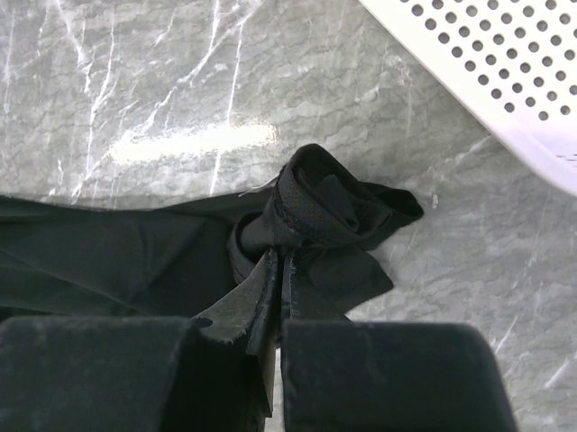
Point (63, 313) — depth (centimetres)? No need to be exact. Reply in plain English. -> The distance from the camera to point (63, 313) is 29 cm.
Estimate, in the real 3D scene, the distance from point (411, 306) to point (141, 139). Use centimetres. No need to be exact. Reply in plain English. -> Point (411, 306) and point (141, 139) are 23 cm apart.
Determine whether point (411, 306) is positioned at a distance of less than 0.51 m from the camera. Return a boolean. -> True
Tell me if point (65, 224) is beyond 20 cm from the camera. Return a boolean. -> True
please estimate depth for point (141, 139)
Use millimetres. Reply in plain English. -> The camera is separated from point (141, 139) by 267 mm.
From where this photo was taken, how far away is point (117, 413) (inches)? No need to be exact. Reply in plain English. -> Looking through the camera, point (117, 413) is about 1 in away.
